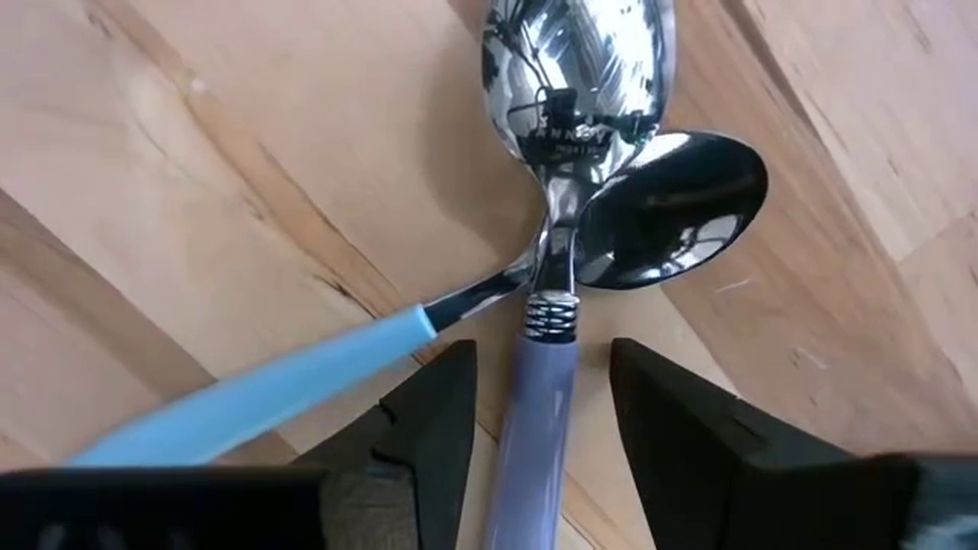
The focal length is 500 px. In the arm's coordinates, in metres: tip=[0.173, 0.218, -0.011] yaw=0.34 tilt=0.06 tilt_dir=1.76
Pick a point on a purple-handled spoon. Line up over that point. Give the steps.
Purple-handled spoon: pixel (531, 420)
Going straight down, the gripper lands at: (545, 360)
Offset right in the image ≈ -0.004 m
Offset up in the image ≈ -0.011 m
Image right, in the arm's axes = (cos(yaw), sin(yaw)) = (cos(0.34), sin(0.34)) = (0.943, 0.333)
Image up, in the arm's axes = (-sin(yaw), cos(yaw)) = (-0.333, 0.943)
Move = offset right × image right + offset up × image up = -0.004 × (0.943, 0.333) + (-0.011) × (-0.333, 0.943) = (0.000, -0.012) m
New position = tip + move = (0.173, 0.218) + (0.000, -0.012) = (0.173, 0.206) m
Length of the move = √(0.000² + (-0.012)²) = 0.012 m
Lined up before moving (within 0.02 m)? 0.012 < 0.02, so yes
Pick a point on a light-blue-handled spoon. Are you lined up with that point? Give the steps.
Light-blue-handled spoon: pixel (262, 390)
Going straight down, the gripper lands at: (545, 360)
Offset right in the image ≈ -0.061 m
Offset up in the image ≈ -0.005 m
Image right, in the arm's axes = (cos(yaw), sin(yaw)) = (cos(0.34), sin(0.34)) = (0.943, 0.333)
Image up, in the arm's axes = (-sin(yaw), cos(yaw)) = (-0.333, 0.943)
Move = offset right × image right + offset up × image up = -0.061 × (0.943, 0.333) + (-0.005) × (-0.333, 0.943) = (-0.056, -0.025) m
New position = tip + move = (0.173, 0.218) + (-0.056, -0.025) = (0.117, 0.193) m
Length of the move = √((-0.056)² + (-0.025)²) = 0.061 m
Lined up (within 0.02 m)? 0.061 ≥ 0.02, so no
